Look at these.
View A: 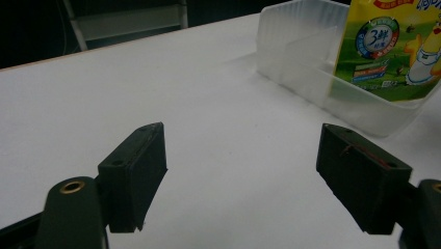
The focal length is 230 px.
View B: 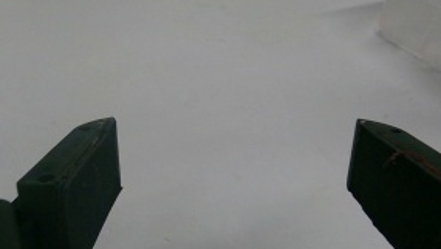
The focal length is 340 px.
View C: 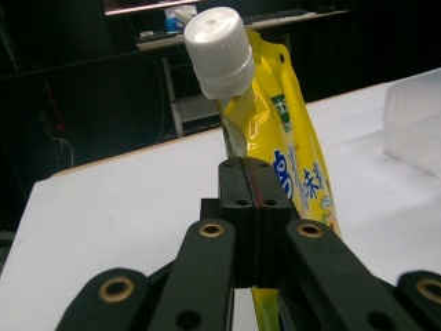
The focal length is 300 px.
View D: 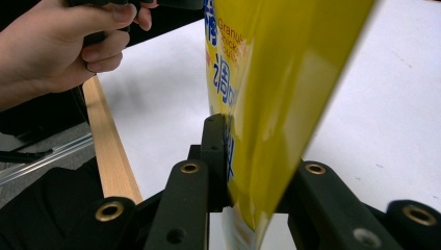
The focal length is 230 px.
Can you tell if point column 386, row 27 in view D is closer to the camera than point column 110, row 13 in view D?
No.
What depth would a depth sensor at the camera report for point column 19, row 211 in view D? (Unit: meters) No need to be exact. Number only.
0.25
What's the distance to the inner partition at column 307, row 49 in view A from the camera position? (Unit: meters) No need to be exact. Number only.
0.35
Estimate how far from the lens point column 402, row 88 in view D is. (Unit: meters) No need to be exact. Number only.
0.23
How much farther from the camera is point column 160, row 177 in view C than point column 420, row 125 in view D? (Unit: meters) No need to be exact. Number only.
0.25
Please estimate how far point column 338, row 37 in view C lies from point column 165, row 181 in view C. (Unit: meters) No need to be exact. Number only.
1.52
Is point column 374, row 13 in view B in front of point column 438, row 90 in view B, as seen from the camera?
No.
